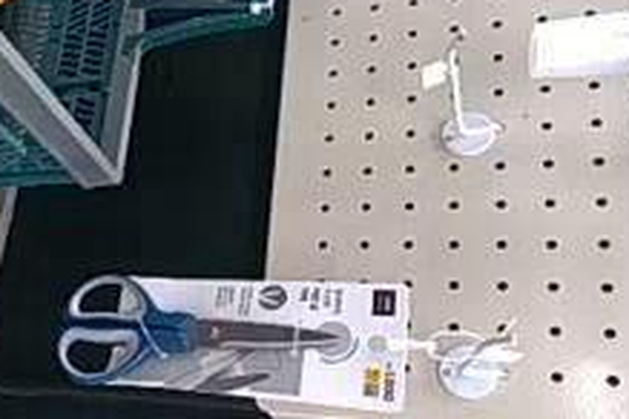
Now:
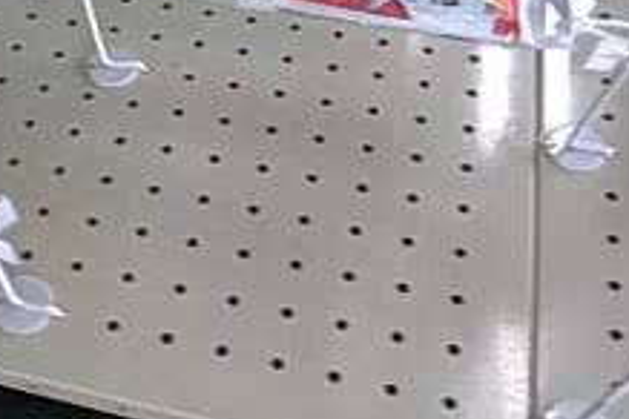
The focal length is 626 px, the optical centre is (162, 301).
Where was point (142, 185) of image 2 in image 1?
[538, 242]
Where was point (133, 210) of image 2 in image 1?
[538, 268]
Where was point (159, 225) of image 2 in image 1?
[568, 277]
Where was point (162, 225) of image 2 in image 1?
[571, 276]
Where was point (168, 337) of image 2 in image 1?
[614, 379]
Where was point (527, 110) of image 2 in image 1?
out of view
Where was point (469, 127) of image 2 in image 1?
out of view
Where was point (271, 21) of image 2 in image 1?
hidden
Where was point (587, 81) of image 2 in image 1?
out of view
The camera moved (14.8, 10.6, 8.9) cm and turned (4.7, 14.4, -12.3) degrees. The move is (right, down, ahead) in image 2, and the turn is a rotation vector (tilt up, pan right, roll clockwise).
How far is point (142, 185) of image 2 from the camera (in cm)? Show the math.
Match in image 1: (538, 242)
Lens distortion: small
Without the rotation = (538, 242) rotated by (-4.7, -14.4, 12.3) degrees = (348, 354)
Shift in x = 348 - 142 = 206 px
Pixels from centre = 348 - 162 = 186 px
Depth = (focal length × move right - pixels from centre × move ahead) / shift = (626 × 14.8 - 186 × 8.9) / 206 = (9264.8 - 1655.4) / 206 = 7609.4 / 206 = 36.9 cm
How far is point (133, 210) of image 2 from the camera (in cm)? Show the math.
Match in image 1: (538, 268)
Lens distortion: small
Without the rotation = (538, 268) rotated by (-4.7, -14.4, 12.3) degrees = (344, 377)
Shift in x = 344 - 133 = 211 px
Pixels from centre = 344 - 162 = 182 px
Depth = (focal length × move right - pixels from centre × move ahead) / shift = (626 × 14.8 - 182 × 8.9) / 211 = (9264.8 - 1619.8) / 211 = 7645 / 211 = 36.2 cm
